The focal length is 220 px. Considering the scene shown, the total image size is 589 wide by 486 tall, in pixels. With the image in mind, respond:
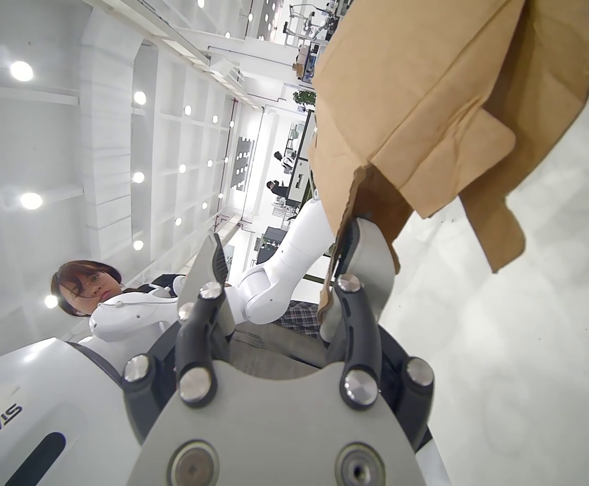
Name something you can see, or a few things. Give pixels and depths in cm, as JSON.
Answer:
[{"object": "carton", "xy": [414, 106], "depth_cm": 9.6}]

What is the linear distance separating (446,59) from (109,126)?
487.9 cm

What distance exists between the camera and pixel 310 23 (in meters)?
3.861

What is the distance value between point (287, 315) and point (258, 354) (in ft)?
0.484

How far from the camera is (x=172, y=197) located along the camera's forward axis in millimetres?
4889

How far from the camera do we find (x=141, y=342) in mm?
388

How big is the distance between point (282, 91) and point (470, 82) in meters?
6.432

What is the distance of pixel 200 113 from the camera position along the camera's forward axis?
5193 mm

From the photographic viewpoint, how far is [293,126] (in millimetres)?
5805

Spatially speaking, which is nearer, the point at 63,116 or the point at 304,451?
the point at 304,451

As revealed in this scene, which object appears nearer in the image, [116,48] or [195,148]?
[116,48]

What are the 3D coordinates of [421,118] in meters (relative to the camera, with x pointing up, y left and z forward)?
(0.049, -0.059, 0.095)

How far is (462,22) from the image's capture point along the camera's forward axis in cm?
7.8

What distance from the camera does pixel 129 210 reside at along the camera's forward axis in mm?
4034

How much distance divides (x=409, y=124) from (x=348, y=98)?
0.142ft

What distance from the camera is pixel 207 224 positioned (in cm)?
634.1

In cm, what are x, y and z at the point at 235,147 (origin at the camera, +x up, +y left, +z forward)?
(238.0, 162.2, 636.9)

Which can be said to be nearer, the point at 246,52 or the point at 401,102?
the point at 401,102
